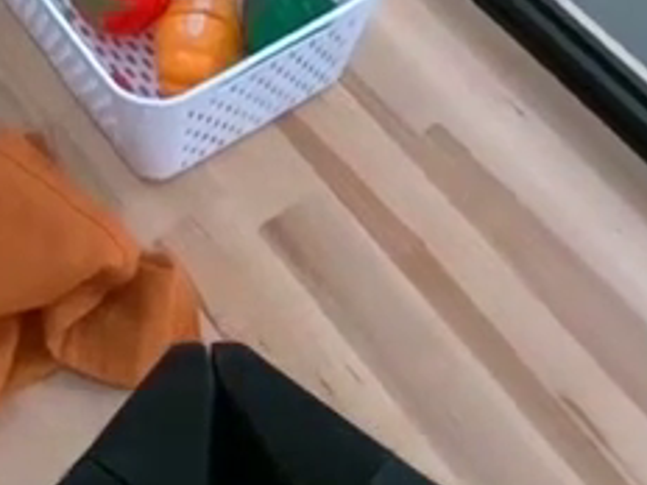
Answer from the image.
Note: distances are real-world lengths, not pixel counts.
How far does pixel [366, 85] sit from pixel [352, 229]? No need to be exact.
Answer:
around 0.09 m
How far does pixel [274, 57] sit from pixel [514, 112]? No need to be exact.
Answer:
around 0.15 m
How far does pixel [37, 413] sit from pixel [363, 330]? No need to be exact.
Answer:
around 0.15 m
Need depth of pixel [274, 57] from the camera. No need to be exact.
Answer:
around 0.40 m
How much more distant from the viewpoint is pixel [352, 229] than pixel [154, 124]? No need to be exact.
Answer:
around 0.06 m
